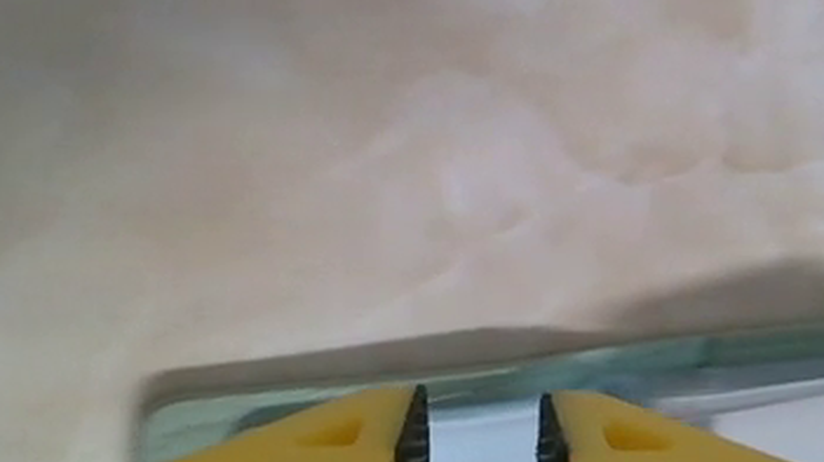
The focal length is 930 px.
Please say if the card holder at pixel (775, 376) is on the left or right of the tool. right
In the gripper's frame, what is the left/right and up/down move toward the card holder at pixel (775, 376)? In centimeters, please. right: 5.2 and down: 4.5
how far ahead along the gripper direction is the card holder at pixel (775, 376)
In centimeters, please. 5.7
